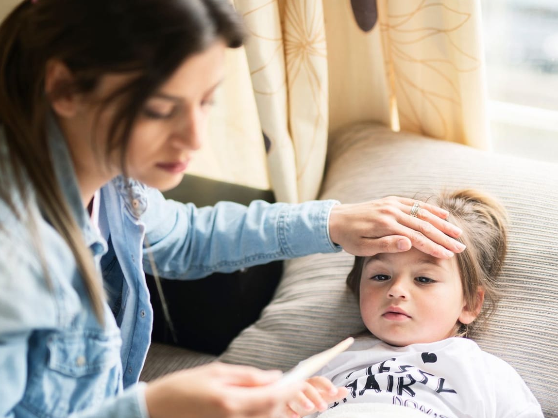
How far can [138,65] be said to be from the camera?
0.75 meters

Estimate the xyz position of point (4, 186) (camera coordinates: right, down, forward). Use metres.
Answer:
(-0.29, -0.02, 0.80)

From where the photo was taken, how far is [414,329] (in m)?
1.19

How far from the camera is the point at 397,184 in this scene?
1.38 m

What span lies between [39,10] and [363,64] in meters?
0.86

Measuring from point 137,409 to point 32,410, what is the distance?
169mm

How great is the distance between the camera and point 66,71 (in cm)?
78

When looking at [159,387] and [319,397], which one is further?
[319,397]

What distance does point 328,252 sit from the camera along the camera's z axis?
3.98 feet

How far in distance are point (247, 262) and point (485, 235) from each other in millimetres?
373

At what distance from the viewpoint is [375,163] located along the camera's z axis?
1454mm

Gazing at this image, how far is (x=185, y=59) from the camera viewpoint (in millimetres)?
774

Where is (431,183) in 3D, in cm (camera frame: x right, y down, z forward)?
(26, -4, 135)

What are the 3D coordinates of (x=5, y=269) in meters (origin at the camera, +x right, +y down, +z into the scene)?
(-0.27, 0.06, 0.75)

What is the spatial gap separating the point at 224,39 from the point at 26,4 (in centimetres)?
23

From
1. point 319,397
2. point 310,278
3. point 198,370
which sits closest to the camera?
point 198,370

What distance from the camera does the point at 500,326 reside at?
1.20 metres

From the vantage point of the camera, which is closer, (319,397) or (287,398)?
(287,398)

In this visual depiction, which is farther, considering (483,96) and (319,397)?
(483,96)

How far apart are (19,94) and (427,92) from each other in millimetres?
876

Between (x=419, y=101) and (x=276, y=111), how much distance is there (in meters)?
0.30

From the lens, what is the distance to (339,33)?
1554mm

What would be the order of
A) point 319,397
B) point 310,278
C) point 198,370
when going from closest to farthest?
point 198,370 → point 319,397 → point 310,278
